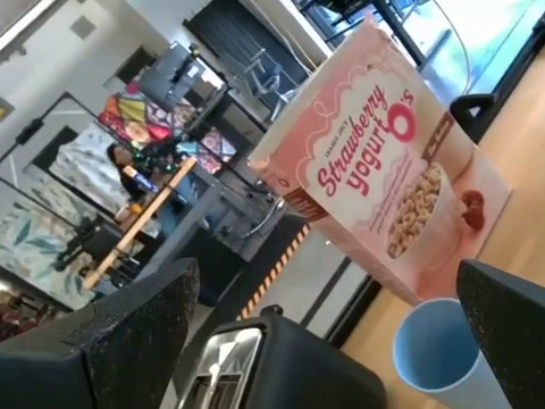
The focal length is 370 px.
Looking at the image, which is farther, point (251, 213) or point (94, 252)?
point (251, 213)

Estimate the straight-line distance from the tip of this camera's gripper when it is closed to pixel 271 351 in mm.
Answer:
234

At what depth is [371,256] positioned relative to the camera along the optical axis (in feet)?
1.205

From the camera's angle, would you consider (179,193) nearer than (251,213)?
Yes

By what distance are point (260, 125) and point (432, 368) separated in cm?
353.1

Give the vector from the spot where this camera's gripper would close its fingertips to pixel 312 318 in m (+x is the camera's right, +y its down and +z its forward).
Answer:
(0.204, 0.597, 1.864)

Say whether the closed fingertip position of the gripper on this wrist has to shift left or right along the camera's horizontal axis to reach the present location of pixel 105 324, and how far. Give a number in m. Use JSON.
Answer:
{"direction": "left", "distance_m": 0.046}

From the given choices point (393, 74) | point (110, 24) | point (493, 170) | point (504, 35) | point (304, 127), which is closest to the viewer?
point (304, 127)

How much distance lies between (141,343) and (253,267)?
9.172ft

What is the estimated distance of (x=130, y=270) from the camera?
2853 mm

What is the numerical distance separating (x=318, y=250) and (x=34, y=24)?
11.513 feet

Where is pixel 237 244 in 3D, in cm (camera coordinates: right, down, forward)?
(-28.5, 33.8, 310.5)

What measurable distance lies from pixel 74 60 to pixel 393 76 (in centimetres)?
450.0

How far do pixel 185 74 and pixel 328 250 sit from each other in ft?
6.100

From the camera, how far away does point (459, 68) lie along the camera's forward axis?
2571mm

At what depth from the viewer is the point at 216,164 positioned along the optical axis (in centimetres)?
344.4

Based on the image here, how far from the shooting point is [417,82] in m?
0.392

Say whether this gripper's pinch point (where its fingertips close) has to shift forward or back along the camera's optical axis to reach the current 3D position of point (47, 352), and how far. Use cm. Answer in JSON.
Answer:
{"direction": "back", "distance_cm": 5.2}

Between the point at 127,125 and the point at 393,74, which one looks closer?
the point at 393,74

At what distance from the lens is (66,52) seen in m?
3.988

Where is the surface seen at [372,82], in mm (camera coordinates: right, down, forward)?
(102, -123, 366)

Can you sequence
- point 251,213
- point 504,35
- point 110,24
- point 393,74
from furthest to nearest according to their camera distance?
point 110,24
point 251,213
point 504,35
point 393,74

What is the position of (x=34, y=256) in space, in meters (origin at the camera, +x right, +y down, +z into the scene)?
(-2.781, 0.607, 4.420)

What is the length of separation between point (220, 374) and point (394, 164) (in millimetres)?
266

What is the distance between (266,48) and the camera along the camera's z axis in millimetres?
4696

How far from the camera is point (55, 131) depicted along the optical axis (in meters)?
3.225

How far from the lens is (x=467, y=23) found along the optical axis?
2.911 metres
